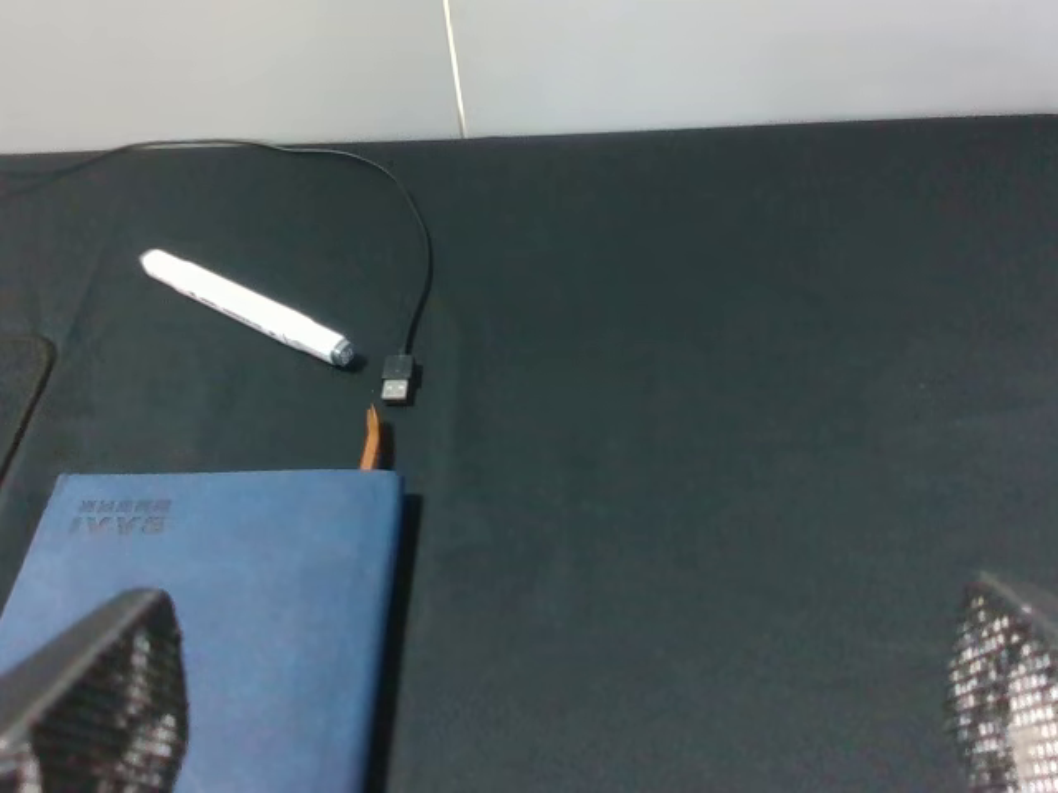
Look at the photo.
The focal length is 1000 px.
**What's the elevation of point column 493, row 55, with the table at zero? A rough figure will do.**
2 inches

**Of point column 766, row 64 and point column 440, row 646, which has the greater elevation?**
point column 766, row 64

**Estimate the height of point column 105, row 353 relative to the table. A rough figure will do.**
0 inches

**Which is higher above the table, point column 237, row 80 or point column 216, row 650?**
point column 237, row 80

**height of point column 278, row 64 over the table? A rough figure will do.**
2 inches

